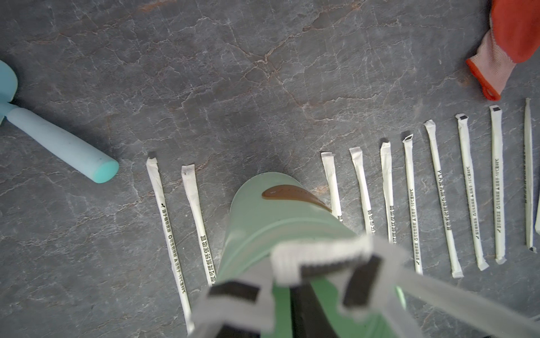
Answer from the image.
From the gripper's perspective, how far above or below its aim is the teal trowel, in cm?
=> up: 0.6 centimetres
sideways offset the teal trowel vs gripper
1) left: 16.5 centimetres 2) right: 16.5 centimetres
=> 1) left: 16.5 centimetres
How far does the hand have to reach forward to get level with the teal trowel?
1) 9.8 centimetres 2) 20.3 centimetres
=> 1) 9.8 centimetres
